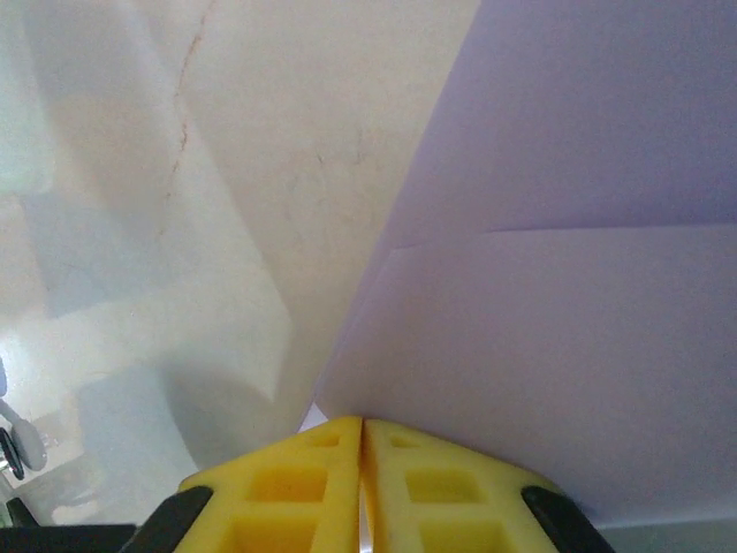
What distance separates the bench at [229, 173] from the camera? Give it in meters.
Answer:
Approximately 0.097 meters.
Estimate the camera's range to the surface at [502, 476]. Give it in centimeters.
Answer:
Looks like 6.7 centimeters.
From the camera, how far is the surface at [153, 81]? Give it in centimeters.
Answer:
It's roughly 10.6 centimeters from the lens.
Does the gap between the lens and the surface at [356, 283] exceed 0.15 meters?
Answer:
No.
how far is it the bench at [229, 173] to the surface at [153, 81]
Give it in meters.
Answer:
Straight line: 0.033 meters.
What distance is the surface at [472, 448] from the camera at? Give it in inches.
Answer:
Somewhere near 3.0 inches.
